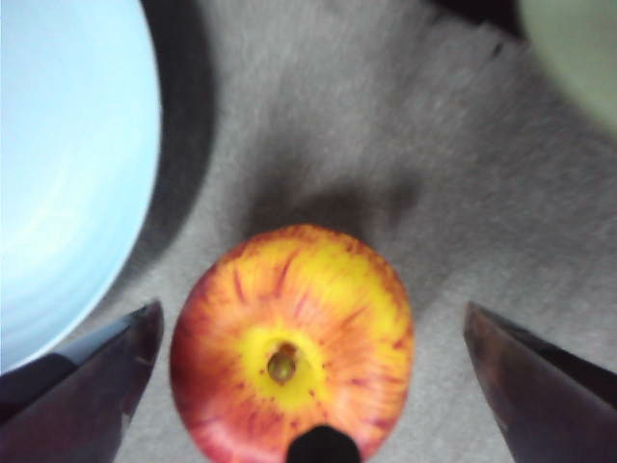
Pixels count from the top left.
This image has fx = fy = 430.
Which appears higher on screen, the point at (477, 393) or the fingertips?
the fingertips

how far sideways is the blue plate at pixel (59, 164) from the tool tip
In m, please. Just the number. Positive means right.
-0.093

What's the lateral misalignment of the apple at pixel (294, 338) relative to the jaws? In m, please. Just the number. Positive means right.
-0.005

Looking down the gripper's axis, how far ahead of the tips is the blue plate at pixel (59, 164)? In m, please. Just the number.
0.041

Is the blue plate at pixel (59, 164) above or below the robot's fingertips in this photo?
above

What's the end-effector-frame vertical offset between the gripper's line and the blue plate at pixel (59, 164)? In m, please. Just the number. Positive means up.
+0.037

